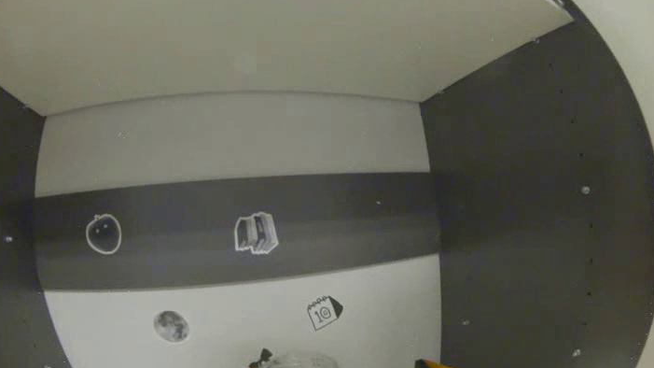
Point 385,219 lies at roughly 13 in from the camera.
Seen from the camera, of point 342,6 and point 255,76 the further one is point 255,76.
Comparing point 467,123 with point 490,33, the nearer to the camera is point 490,33.
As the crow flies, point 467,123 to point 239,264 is 12 in.
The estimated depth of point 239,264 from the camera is 11 in.
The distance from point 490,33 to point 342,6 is 5 in.
